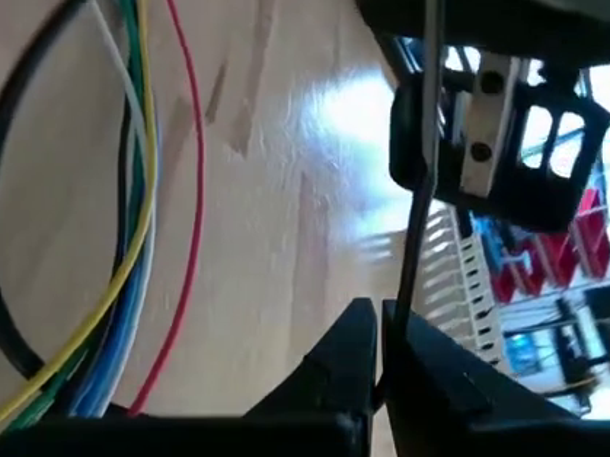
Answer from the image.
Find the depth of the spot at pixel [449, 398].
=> About 6cm.
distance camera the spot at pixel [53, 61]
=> The camera is 14cm from the spot at pixel [53, 61].
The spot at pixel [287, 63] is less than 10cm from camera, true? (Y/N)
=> N.
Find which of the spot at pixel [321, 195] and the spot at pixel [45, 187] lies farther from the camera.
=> The spot at pixel [321, 195] is the farther one.
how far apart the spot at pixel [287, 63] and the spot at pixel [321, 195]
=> Roughly 8cm.
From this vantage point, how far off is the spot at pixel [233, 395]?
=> Approximately 16cm.
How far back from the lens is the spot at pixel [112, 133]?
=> 15cm or so.
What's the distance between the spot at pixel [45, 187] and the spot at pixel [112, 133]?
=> Close to 3cm.
